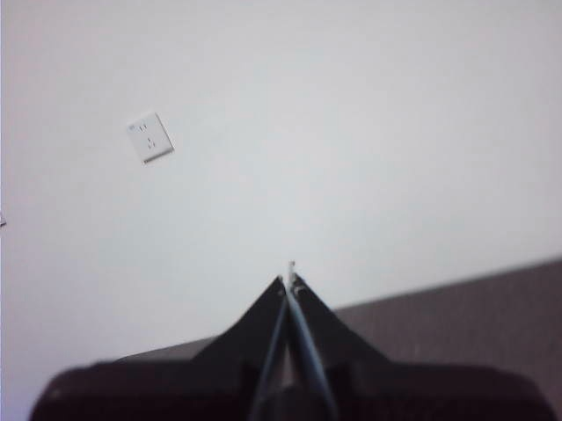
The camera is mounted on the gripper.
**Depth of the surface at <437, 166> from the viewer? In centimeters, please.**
~75.8 centimeters

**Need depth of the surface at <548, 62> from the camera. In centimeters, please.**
~66.3 centimeters

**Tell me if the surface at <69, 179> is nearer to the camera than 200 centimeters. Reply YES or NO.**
YES

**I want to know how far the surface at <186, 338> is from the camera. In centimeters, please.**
~105.4 centimeters

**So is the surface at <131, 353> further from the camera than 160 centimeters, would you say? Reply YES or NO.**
NO

